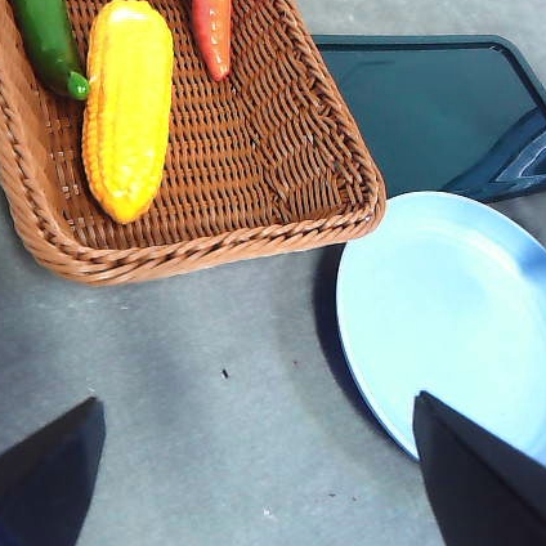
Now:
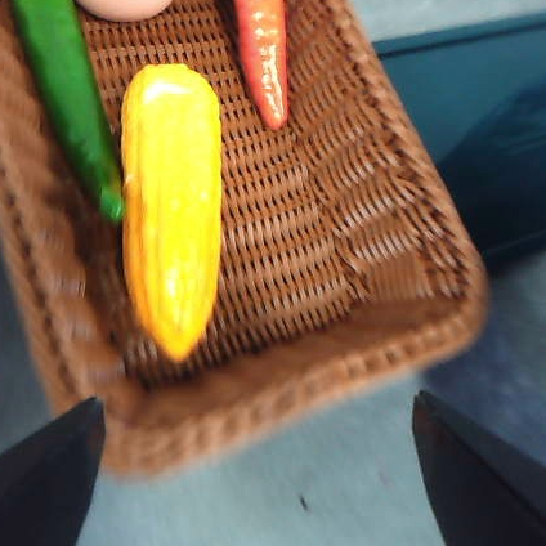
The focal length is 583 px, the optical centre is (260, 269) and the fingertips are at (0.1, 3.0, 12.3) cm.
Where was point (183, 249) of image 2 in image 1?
[136, 132]
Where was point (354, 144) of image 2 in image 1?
[284, 91]
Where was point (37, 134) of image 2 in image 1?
[14, 46]
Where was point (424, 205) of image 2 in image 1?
[338, 134]
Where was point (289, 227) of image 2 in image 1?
[226, 156]
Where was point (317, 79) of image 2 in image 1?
[256, 42]
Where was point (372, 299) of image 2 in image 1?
[293, 217]
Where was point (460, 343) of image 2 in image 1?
[361, 231]
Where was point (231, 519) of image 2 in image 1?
[159, 379]
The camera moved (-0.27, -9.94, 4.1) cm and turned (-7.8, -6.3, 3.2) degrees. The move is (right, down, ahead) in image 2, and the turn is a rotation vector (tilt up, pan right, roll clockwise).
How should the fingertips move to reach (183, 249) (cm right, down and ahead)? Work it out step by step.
Same point in image 1: (136, 132)
Lens distortion: small
Without the rotation = (136, 132) rotated by (7.8, 6.3, -3.2) degrees = (188, 54)
Parallax in y = 54 - 249 = -195 px
Pixels from centre = 54 - 269 = -215 px
Depth = (focal length * move down - pixels from centre * move ahead) / parallax = (583 * (-9.94) - (-215) * 4.1) / (-195) = (-5795.02 - (-881.5)) / (-195) = -4913.52 / (-195) = 25.2 cm
Right of the camera = (x - centre x) * depth / focal length = (183 - 260) * 25.2 / 583 = -3.3 cm
Down from the camera = (y - centre y) * depth / focal length = (249 - 269) * 25.2 / 583 = -0.9 cm
Offset = (right, down, depth) - fingertips = (-3.3, -0.9, 25.2) - (0.1, 3.0, 12.3) = (-3.4, -3.9, 12.9) cm
Between the fingers? no
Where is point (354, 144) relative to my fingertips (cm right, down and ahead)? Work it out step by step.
Same point in image 1: (284, 91)
Lens distortion: small
Without the rotation = (284, 91) rotated by (7.8, 6.3, -3.2) degrees = (339, -5)
Parallax in y = -5 - 144 = -149 px
Pixels from centre = -5 - 269 = -274 px
Depth = (focal length * move down - pixels from centre * move ahead) / parallax = (583 * (-9.94) - (-274) * 4.1) / (-149) = (-5795.02 - (-1123.4)) / (-149) = -4671.62 / (-149) = 31.4 cm
Right of the camera = (x - centre x) * depth / focal length = (354 - 260) * 31.4 / 583 = 5.1 cm
Down from the camera = (y - centre y) * depth / focal length = (144 - 269) * 31.4 / 583 = -6.7 cm
Offset = (right, down, depth) - fingertips = (5.1, -6.7, 31.4) - (0.1, 3.0, 12.3) = (5.0, -9.7, 19.1) cm
Between the fingers? no
